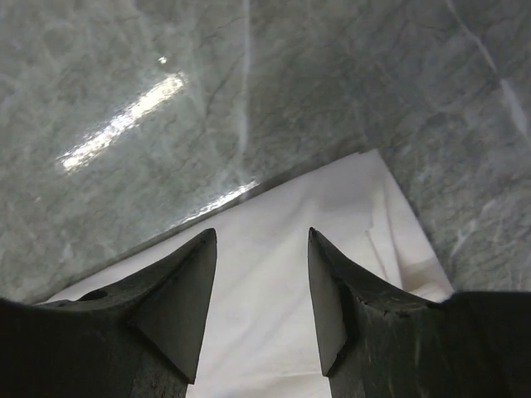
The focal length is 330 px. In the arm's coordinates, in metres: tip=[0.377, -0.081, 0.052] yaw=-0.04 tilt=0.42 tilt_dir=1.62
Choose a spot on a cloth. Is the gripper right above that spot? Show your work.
Cloth: pixel (259, 352)
Where the gripper would land: (266, 198)
Gap right in the picture ≈ -0.007 m
Gap up in the picture ≈ -0.128 m
Picture right, in the arm's axes = (cos(yaw), sin(yaw)) = (cos(-0.04), sin(-0.04)) = (0.999, -0.040)
Picture up, in the arm's axes = (-sin(yaw), cos(yaw)) = (0.040, 0.999)
Move = gap right · picture right + gap up · picture up = -0.007 · (0.999, -0.040) + (-0.128) · (0.040, 0.999) = (-0.012, -0.128) m
Target = tip + move = (0.377, -0.081) + (-0.012, -0.128) = (0.365, -0.209) m
Distance to move = √((-0.012)² + (-0.128)²) = 0.129 m
Lined up (within 0.02 m)? 0.129 ≥ 0.02, so no
